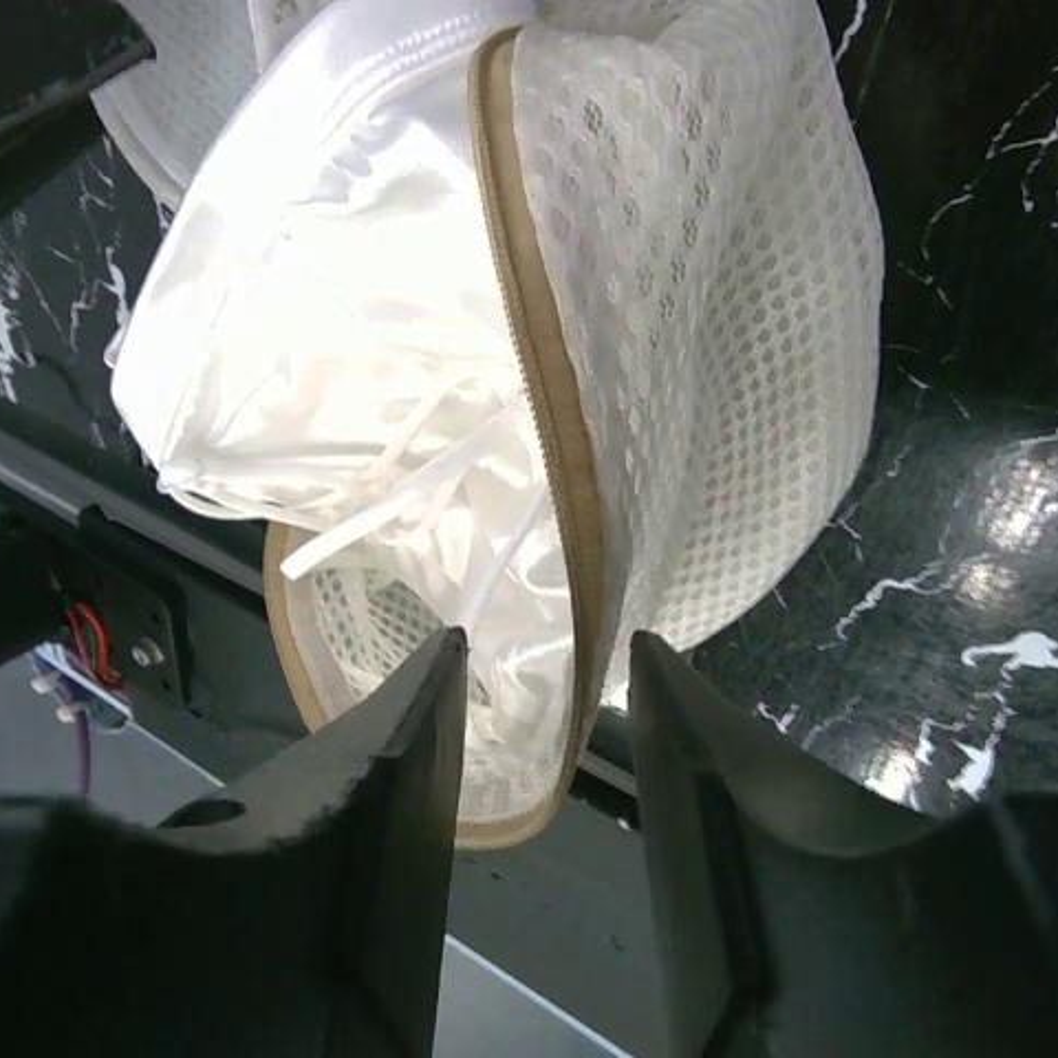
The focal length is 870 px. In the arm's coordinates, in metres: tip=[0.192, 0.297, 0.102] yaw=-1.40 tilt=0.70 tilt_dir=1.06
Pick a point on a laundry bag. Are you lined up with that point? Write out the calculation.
Laundry bag: pixel (552, 303)
Spot straight below the gripper: (742, 481)
Error right in the picture ≈ 0.013 m (measured in the arm's xy plane; from this camera angle, the point appears left of the landing spot)
Error up in the picture ≈ 0.063 m
Picture right, in the arm's axes = (cos(yaw), sin(yaw)) = (cos(-1.40), sin(-1.40)) = (0.170, -0.985)
Picture up, in the arm's axes = (-sin(yaw), cos(yaw)) = (0.985, 0.170)
Move = error right · picture right + error up · picture up = 0.013 · (0.170, -0.985) + 0.063 · (0.985, 0.170) = (0.064, -0.002) m
Goal = tip + move = (0.192, 0.297) + (0.064, -0.002) = (0.256, 0.295) m
Length of the move = √(0.064² + (-0.002)²) = 0.064 m
Lined up (within 0.02 m)? 0.064 ≥ 0.02, so no
